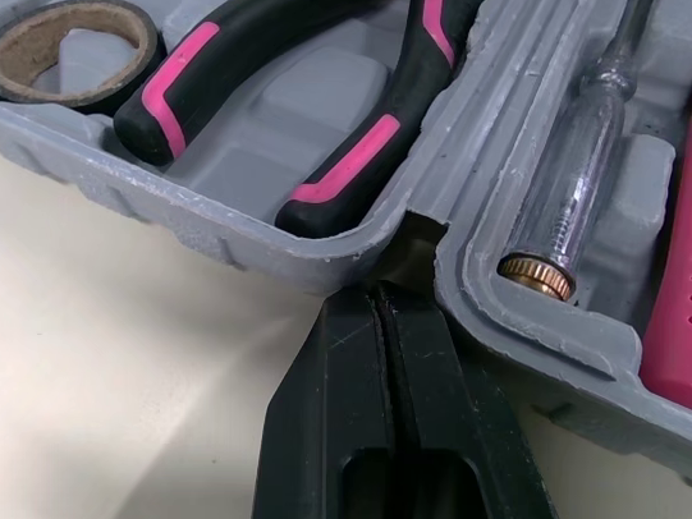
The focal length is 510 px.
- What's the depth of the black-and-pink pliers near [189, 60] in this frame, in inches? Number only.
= 4.0
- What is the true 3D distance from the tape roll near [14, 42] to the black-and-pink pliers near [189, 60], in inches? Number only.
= 1.7
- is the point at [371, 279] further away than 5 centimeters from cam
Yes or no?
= yes
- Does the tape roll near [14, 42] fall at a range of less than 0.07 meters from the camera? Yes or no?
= no
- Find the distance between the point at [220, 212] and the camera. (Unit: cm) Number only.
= 8.4
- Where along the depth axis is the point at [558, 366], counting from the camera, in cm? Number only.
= 6.9
